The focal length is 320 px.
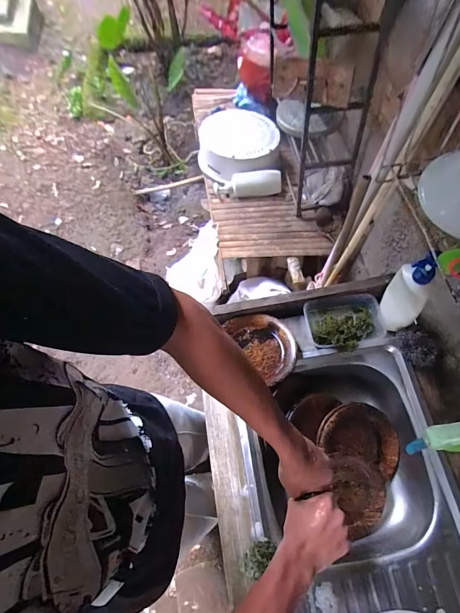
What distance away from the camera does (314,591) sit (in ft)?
1.58

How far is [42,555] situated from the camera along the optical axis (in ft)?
0.77

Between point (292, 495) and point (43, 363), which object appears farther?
point (292, 495)

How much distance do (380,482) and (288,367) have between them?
1.036 ft

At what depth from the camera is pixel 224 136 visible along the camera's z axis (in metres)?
1.32

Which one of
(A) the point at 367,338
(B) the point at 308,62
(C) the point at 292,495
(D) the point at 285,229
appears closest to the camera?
(C) the point at 292,495

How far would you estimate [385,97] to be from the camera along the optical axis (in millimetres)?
898

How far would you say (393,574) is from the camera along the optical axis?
18.91 inches

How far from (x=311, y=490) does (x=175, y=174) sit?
234.0 cm

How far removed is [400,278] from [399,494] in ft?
1.53

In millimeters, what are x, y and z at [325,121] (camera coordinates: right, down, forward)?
(331, -601, 1151)

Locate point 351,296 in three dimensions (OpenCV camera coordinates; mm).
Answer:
(287, -19, 732)

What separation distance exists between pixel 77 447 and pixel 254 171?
1.16m

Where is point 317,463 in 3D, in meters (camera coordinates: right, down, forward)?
(0.128, 0.228, 0.425)

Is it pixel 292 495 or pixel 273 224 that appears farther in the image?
pixel 273 224

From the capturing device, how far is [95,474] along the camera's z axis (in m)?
0.33

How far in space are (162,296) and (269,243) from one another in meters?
0.90

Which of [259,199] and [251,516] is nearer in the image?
[251,516]

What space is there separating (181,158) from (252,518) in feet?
8.28

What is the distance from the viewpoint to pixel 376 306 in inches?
28.56

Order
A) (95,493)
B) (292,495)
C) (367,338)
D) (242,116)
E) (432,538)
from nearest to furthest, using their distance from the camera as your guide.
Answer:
(95,493), (292,495), (432,538), (367,338), (242,116)

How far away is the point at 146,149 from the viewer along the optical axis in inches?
106.72

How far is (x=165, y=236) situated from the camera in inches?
86.31
